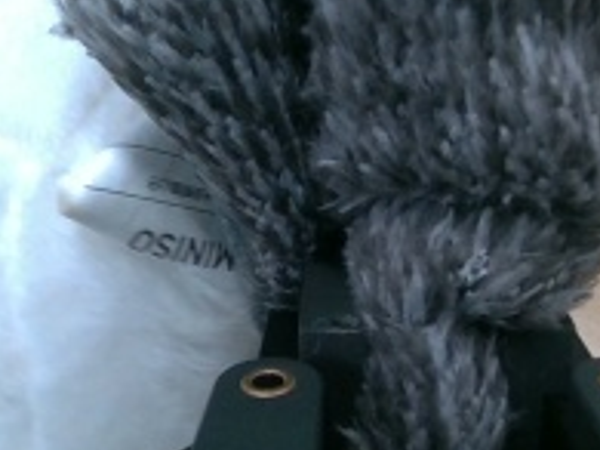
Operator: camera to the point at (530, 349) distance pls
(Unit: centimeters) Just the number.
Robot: 7.6
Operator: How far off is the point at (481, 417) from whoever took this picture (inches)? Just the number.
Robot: 2.9
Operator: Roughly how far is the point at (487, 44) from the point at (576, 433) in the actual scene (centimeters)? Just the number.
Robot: 4.3
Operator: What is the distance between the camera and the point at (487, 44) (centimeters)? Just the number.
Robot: 7.3
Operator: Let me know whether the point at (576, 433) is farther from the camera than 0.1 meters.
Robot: No
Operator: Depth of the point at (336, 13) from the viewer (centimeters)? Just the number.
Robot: 7.6
